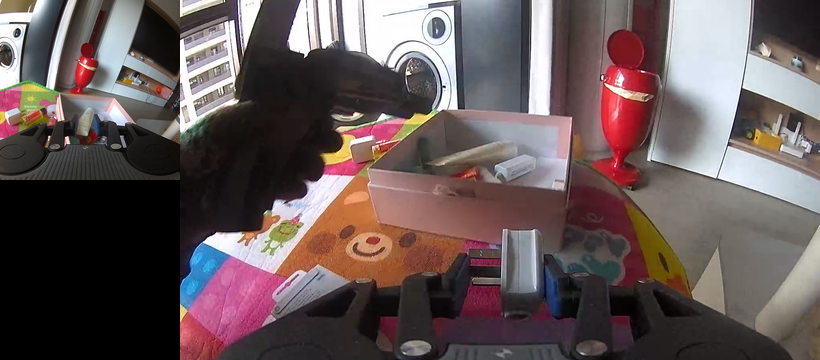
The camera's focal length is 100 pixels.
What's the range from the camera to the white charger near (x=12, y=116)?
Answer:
19.4 centimetres
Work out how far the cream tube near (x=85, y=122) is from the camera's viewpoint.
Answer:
26.5 centimetres
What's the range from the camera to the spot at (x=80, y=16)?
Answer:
106.9 centimetres
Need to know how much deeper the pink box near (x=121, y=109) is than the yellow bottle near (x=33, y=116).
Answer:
10.1 centimetres
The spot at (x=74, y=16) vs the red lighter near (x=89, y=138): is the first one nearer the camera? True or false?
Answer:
false
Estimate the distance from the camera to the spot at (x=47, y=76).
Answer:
115.9 centimetres
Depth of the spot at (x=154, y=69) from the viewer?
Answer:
176.0 centimetres
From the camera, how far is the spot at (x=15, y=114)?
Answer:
20.2 centimetres
